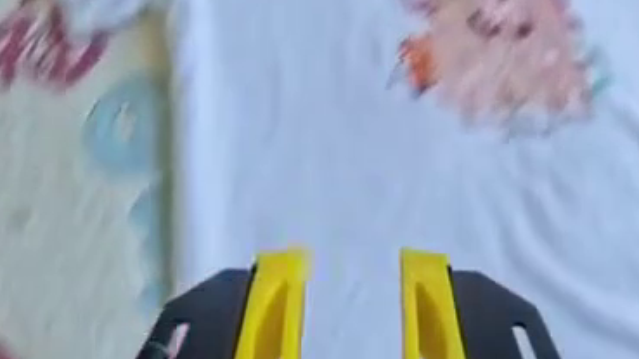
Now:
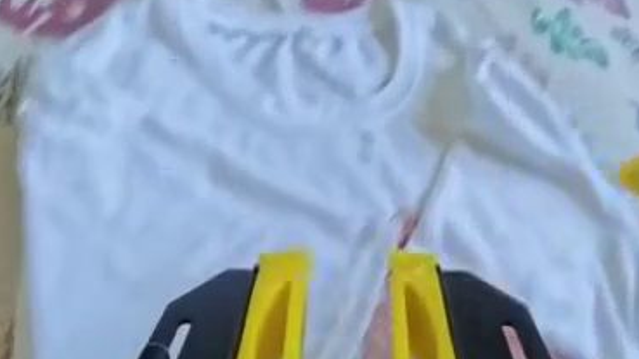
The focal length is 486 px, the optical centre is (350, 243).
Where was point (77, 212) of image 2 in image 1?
out of view
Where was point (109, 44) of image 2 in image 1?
out of view
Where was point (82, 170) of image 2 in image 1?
out of view
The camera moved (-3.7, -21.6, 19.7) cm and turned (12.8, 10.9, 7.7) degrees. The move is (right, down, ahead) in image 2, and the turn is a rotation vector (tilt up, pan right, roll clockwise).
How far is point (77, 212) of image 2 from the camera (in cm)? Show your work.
Match in image 1: out of view, so can't triangulate
Depth by eye ~ 25.8 cm
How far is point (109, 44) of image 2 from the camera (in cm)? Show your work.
Match in image 1: out of view, so can't triangulate
Depth by eye ~ 30.9 cm
